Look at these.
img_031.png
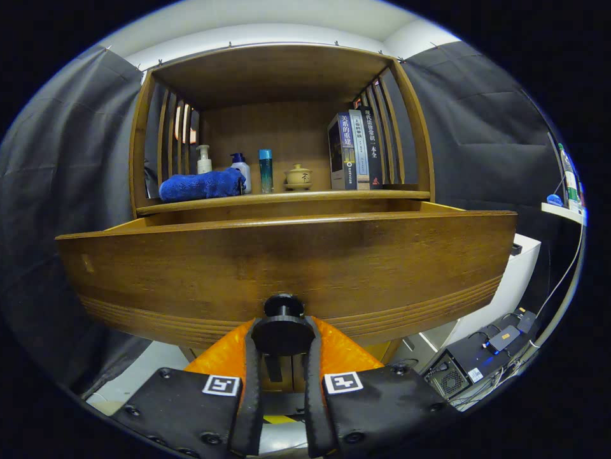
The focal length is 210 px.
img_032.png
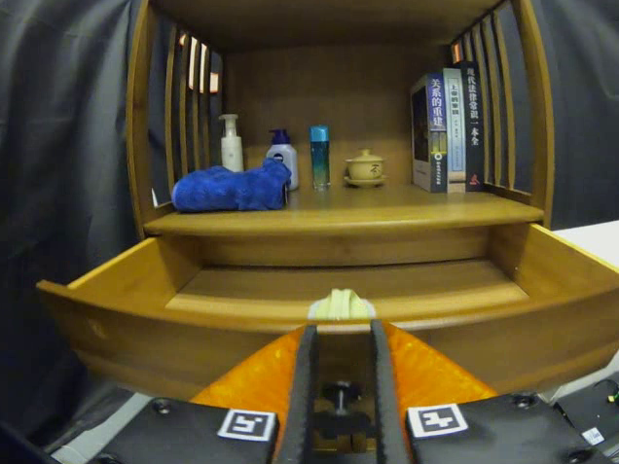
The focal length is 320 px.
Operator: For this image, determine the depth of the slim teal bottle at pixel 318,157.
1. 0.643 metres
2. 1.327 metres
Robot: 1. 0.643 metres
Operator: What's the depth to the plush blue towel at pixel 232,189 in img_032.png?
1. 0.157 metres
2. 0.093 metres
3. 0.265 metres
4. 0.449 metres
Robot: 4. 0.449 metres
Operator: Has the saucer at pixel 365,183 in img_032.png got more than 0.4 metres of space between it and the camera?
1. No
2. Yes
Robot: 2. Yes
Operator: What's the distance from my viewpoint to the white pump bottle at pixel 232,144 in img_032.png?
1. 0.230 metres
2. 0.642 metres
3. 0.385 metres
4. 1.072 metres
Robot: 2. 0.642 metres
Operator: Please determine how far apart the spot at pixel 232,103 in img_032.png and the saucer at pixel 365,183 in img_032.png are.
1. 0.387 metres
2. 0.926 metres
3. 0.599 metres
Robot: 1. 0.387 metres
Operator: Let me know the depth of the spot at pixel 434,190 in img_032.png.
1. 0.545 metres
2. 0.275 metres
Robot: 1. 0.545 metres
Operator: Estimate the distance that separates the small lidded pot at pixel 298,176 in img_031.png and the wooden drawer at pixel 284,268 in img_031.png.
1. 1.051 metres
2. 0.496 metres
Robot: 2. 0.496 metres
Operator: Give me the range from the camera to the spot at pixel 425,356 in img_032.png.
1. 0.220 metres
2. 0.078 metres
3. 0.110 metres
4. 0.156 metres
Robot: 3. 0.110 metres
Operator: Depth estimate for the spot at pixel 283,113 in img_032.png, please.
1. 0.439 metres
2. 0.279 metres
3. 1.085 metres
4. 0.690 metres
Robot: 4. 0.690 metres
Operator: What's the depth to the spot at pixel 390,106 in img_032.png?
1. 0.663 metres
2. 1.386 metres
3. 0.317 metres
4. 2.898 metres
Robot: 1. 0.663 metres
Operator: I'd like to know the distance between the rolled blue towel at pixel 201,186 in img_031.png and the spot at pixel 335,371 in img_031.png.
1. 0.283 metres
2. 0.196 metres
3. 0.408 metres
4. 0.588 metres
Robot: 3. 0.408 metres
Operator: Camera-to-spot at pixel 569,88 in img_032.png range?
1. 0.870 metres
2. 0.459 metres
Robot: 1. 0.870 metres
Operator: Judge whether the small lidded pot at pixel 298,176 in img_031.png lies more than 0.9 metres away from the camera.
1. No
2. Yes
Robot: 1. No
